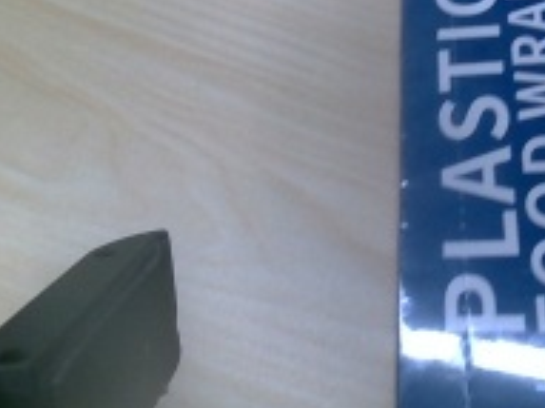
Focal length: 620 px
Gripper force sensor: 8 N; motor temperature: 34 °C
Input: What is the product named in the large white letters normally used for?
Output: Covering food to keep it fresh
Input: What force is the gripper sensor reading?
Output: The gripper force sensor reads 8 N.
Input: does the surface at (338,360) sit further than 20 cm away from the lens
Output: Nope
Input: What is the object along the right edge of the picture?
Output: A package of plastic food wrap
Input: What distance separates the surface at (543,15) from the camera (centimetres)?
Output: About 12.6 cm
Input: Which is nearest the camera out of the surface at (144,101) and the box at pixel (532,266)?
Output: The box at pixel (532,266)
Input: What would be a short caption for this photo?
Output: Blue food wrap package beside a gripper finger
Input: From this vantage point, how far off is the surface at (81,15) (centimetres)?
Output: About 22.8 cm
